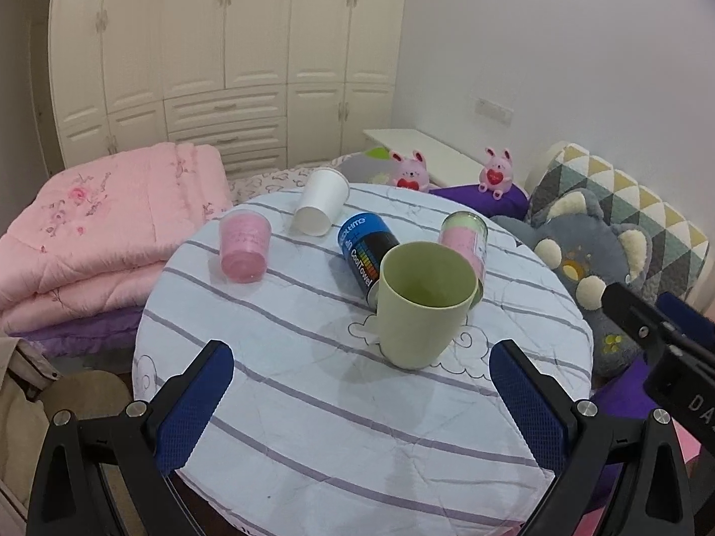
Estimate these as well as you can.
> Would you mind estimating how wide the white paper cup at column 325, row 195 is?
2.3 in.
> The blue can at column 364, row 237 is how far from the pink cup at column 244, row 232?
5.4 in.
